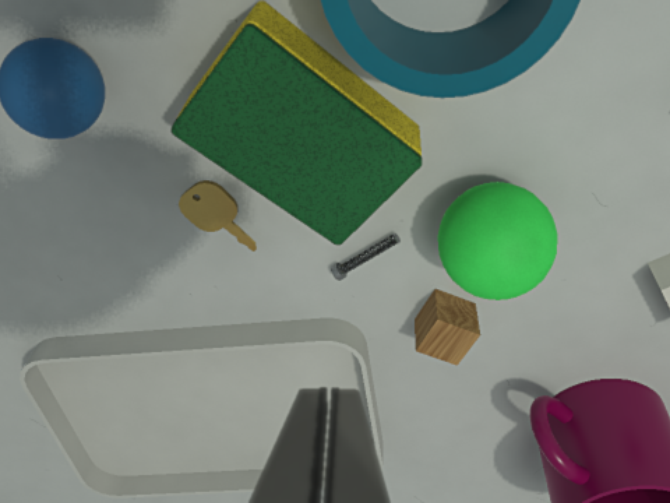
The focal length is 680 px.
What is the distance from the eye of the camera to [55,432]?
17.69 inches

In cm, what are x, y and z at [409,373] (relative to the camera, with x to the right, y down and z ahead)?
(4.7, 7.6, 42.4)

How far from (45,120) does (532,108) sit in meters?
0.214

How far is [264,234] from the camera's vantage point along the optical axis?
1.204 ft

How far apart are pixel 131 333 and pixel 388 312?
155 millimetres

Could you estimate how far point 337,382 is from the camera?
16.85 inches

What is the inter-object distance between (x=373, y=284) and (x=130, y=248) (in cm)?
13.5

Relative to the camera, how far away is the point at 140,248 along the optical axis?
1.241 feet

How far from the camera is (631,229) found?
350mm

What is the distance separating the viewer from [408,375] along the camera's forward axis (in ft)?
1.394

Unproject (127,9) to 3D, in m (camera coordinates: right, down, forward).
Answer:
(-0.090, -0.105, 0.300)

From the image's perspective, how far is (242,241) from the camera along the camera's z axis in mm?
368

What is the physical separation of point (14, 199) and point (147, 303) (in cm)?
9.1

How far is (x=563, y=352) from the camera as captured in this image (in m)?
0.405
